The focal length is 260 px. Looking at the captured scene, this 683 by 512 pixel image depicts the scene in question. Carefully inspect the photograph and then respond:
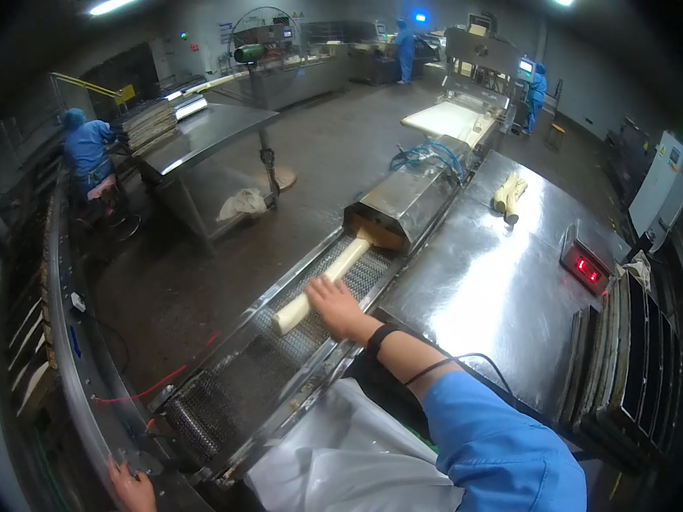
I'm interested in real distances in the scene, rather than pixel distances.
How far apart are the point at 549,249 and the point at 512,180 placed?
0.36m

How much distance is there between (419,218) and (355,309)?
1.028 feet

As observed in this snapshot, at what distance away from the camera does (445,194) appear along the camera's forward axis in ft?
2.58

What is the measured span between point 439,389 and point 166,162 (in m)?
1.52

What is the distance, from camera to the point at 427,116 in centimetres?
134.4

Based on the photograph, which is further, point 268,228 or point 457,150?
point 268,228

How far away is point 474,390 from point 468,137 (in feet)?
4.50

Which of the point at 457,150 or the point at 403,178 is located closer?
the point at 403,178

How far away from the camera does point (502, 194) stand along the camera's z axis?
87.8 cm

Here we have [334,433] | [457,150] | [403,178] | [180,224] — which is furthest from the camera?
[180,224]

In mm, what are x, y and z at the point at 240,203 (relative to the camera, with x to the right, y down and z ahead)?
(-708, -380, 1735)

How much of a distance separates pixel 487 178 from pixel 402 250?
671mm

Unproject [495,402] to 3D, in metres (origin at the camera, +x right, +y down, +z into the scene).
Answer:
(0.175, 0.159, 0.222)

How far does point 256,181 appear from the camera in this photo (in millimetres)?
1980

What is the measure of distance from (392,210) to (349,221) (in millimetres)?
144

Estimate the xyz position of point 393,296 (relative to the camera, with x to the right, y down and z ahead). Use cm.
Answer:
(12.8, 9.9, 63.3)

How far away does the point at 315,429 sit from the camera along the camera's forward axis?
56.7cm

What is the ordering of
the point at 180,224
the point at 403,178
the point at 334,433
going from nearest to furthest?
the point at 334,433
the point at 403,178
the point at 180,224

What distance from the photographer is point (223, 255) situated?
1.68 metres

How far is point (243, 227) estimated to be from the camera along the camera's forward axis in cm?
172.7

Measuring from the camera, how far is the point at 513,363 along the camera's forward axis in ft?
1.66

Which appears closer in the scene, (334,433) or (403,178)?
(334,433)

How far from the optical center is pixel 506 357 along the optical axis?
1.719ft
